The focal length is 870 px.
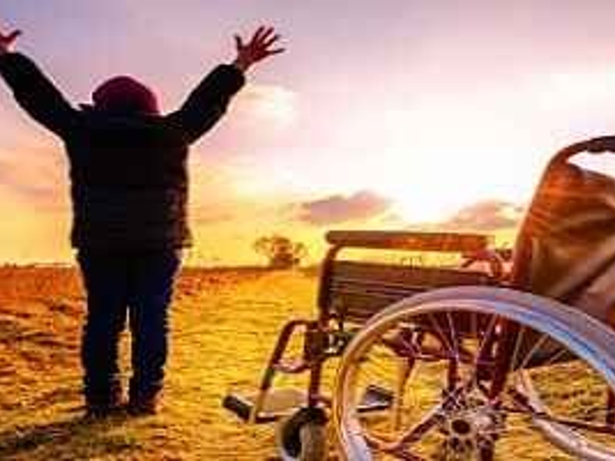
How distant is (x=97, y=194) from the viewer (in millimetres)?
4211

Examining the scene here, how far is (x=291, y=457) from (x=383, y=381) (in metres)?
2.00

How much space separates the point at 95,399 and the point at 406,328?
2.21 meters

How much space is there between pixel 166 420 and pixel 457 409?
2039mm

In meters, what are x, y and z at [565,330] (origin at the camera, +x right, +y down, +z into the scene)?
(0.61, 0.24, 2.02)

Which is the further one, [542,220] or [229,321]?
[229,321]

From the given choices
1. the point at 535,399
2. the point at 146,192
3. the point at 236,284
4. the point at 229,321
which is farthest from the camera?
the point at 236,284

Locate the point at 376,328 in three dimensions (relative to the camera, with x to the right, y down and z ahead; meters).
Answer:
(0.20, 0.29, 2.54)

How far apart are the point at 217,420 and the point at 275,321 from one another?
5.54 meters

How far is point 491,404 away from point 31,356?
460 cm

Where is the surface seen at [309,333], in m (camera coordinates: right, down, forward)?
(0.01, 0.37, 3.15)

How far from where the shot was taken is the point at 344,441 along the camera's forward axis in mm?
2800

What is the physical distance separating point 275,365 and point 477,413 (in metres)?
1.09

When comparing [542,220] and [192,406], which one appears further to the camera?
[192,406]

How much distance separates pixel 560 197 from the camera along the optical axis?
2.40 metres

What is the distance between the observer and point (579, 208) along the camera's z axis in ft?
8.09

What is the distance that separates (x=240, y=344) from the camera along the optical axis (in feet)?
24.0

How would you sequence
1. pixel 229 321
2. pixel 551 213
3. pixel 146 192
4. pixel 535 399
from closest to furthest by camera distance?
pixel 551 213
pixel 535 399
pixel 146 192
pixel 229 321

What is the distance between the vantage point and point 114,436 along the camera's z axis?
3881mm

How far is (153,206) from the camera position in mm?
4231

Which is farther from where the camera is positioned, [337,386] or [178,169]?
[178,169]

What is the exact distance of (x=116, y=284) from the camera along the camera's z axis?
4.34 m

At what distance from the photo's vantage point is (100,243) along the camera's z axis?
420cm
